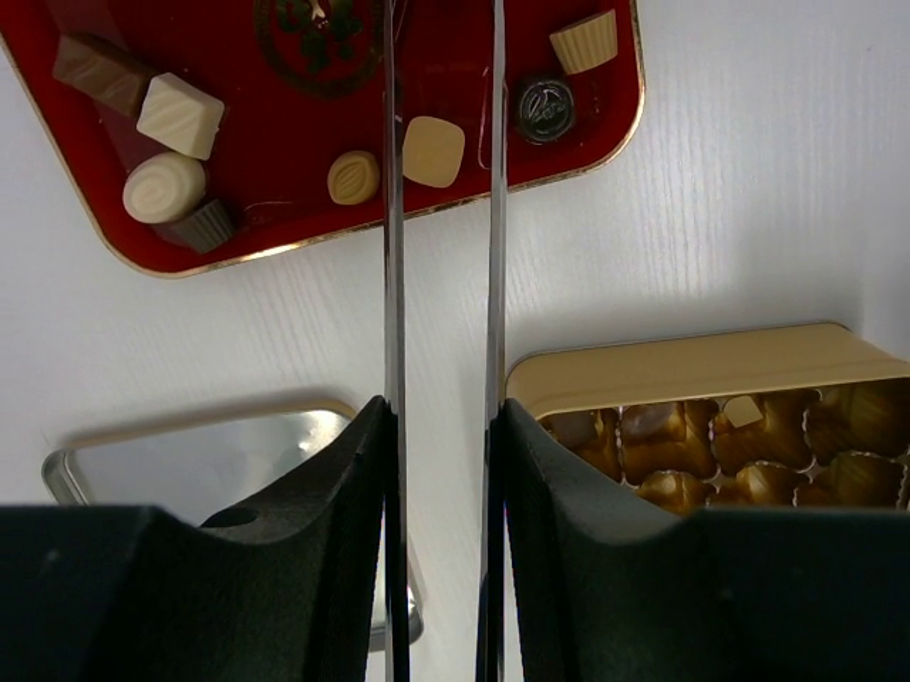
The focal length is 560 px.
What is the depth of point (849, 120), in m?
0.239
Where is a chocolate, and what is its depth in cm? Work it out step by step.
Location: (164, 185)
Opposite edges: (164, 152), (164, 223)
Apparent span = 223 - 152 = 71 px
Real span ≈ 3.0 cm
Distance = focal length · real span / apparent span = 560 · 3.0 / 71 = 23.7 cm
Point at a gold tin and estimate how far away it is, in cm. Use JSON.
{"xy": [668, 372], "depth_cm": 25.1}
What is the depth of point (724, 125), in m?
0.241
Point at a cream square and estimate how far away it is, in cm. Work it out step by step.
Location: (434, 149)
Opposite edges: (424, 185), (440, 120)
Apparent span = √((440 - 424)² + (185 - 120)²) = 67 px
Real span ≈ 2.7 cm
Distance = focal length · real span / apparent span = 560 · 2.7 / 67 = 22.6 cm
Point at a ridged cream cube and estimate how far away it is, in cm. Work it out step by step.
Location: (181, 114)
Opposite edges: (168, 147), (193, 87)
Apparent span = √((193 - 168)² + (147 - 87)²) = 65 px
Real span ≈ 2.7 cm
Distance = focal length · real span / apparent span = 560 · 2.7 / 65 = 23.3 cm
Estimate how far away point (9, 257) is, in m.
0.268
